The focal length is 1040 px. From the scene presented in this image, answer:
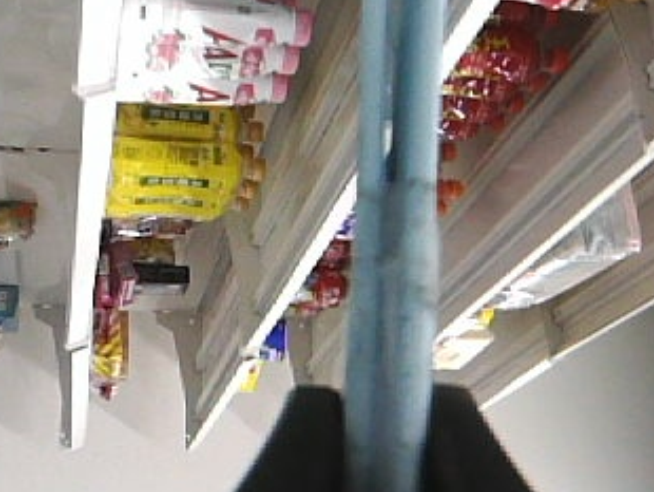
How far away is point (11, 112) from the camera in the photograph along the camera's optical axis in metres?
1.733

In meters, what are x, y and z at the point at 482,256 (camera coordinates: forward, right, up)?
(1.597, 0.239, -0.017)

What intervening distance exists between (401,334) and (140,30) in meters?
1.001

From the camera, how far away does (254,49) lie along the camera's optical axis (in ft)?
3.674

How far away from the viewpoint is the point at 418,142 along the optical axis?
11.0 cm

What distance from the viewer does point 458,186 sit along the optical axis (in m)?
1.613

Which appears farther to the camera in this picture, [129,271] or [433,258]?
[129,271]

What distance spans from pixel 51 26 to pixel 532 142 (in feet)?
2.271

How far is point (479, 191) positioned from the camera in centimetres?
160.6

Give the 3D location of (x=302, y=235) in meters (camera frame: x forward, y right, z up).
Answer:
(1.463, -0.034, 0.014)

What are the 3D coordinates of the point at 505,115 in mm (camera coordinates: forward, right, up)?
(1368, 237, 173)

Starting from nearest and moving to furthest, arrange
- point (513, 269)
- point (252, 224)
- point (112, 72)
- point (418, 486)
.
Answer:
point (418, 486)
point (112, 72)
point (513, 269)
point (252, 224)

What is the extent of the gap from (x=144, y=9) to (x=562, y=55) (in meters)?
0.532

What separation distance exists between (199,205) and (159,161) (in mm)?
119

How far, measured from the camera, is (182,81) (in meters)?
1.159

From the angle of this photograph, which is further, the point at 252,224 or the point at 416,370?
the point at 252,224

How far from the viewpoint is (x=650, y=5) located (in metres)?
1.091

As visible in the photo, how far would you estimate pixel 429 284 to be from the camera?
109mm

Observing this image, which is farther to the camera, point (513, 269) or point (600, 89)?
point (513, 269)

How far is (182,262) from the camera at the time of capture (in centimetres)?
234.7

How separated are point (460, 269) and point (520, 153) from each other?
0.908ft

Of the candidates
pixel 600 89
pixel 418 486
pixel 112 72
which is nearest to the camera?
pixel 418 486

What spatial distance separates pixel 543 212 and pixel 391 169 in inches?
52.07
